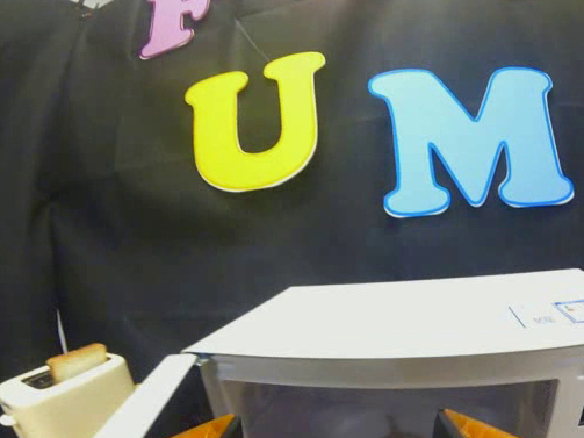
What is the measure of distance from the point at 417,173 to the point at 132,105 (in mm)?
696

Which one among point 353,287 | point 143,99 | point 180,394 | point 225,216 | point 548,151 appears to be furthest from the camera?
point 143,99

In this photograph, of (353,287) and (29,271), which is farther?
(29,271)

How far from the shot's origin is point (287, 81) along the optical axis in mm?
739

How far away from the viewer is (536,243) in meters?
0.556

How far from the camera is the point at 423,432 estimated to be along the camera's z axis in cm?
35.7

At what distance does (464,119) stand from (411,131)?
0.334 feet

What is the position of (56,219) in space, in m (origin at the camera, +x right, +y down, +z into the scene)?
(-0.621, -0.024, 0.866)

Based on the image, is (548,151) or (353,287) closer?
(353,287)

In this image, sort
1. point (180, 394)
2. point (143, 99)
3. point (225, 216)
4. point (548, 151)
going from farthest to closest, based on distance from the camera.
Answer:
point (143, 99) → point (225, 216) → point (548, 151) → point (180, 394)

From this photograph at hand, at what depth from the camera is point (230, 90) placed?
30.57 inches

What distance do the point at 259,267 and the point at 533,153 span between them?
56.2 cm

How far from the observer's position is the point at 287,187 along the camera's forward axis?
71.8 centimetres

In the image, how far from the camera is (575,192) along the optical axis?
531mm

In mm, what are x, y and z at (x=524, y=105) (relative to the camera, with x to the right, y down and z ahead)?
(406, -255, 571)

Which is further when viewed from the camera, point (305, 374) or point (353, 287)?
point (353, 287)

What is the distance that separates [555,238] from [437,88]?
375 millimetres

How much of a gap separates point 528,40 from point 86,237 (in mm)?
1093

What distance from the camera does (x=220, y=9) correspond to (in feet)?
2.714

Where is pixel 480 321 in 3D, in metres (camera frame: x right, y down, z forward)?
(0.138, 0.084, 0.247)

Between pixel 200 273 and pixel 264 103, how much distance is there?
0.415 metres

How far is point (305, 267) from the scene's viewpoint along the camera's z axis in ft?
2.283

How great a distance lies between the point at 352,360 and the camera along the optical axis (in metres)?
0.219
